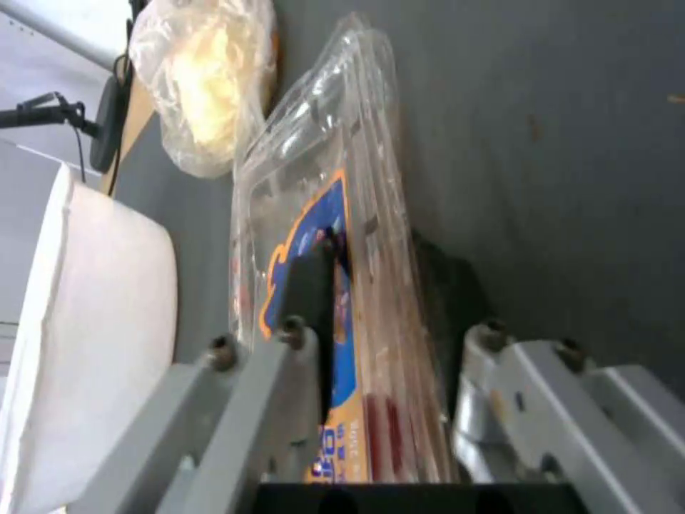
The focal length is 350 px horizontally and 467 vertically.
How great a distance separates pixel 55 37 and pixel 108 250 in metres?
0.76

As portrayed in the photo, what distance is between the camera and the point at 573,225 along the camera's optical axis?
10.6cm

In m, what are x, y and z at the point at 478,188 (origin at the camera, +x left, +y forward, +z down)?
(-0.050, 0.129, -0.019)

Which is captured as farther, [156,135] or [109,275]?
[156,135]

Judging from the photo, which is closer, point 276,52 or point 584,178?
point 584,178

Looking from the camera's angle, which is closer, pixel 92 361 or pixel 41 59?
pixel 92 361

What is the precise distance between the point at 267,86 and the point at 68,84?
83.3 cm

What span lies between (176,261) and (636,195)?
1.075 ft

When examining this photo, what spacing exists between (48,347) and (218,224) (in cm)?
12.0

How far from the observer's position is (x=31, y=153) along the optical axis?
99.0 cm

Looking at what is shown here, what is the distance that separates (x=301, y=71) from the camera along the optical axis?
220mm

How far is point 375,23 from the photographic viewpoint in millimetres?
178

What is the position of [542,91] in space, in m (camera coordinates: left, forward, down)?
(-0.068, 0.118, -0.043)

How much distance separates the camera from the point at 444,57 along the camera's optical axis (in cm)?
14.8

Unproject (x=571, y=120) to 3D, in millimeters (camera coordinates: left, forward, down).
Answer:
(-73, 111, -33)

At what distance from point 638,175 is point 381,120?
89mm

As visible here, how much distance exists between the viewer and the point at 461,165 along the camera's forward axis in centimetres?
13.6

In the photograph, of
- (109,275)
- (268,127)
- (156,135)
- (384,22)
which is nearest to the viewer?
(384,22)

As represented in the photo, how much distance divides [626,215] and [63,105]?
0.84m

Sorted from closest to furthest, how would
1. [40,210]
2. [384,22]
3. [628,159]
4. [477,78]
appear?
[628,159] < [477,78] < [384,22] < [40,210]

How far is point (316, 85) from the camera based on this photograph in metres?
0.18

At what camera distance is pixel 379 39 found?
0.17 m

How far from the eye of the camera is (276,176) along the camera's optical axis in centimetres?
19.2
